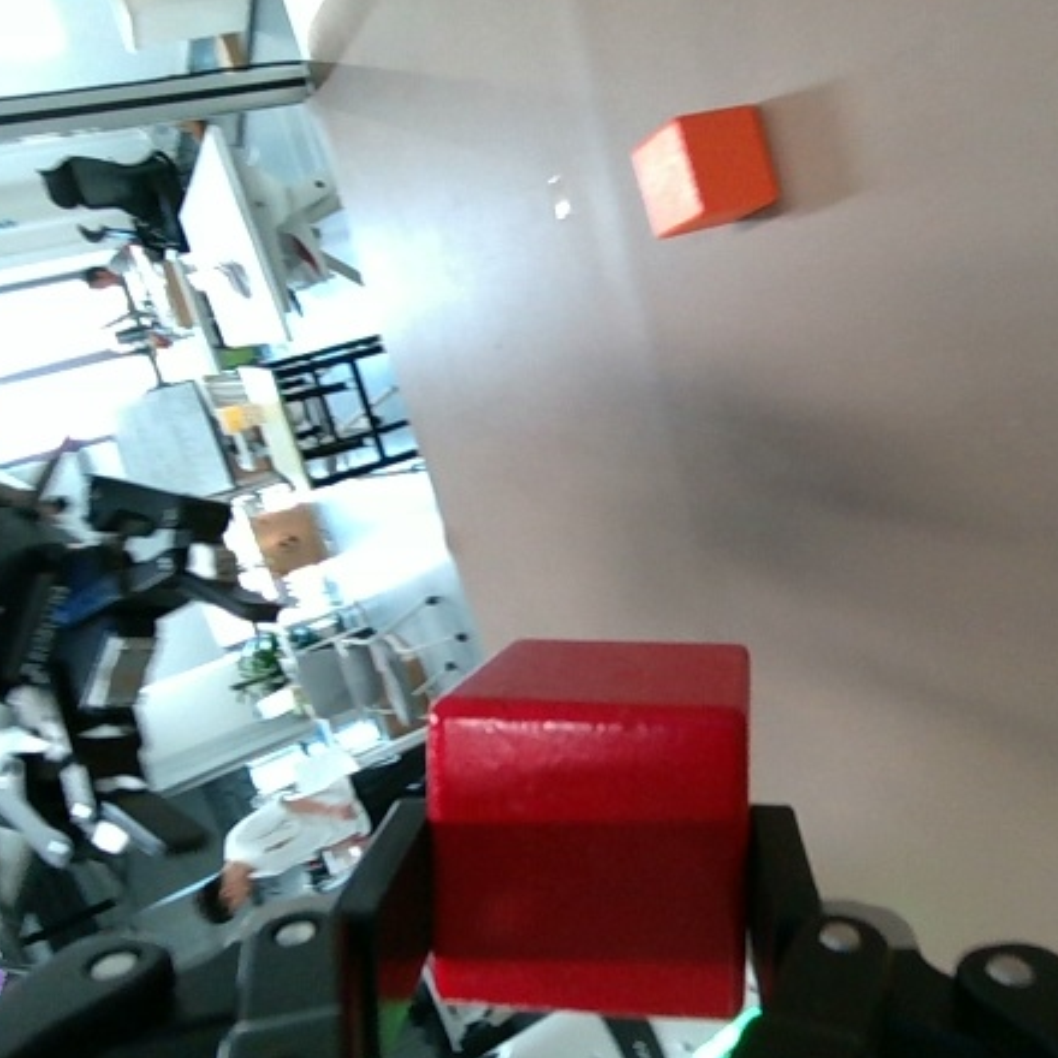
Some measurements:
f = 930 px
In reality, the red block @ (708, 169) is 6.6 centimeters wide.
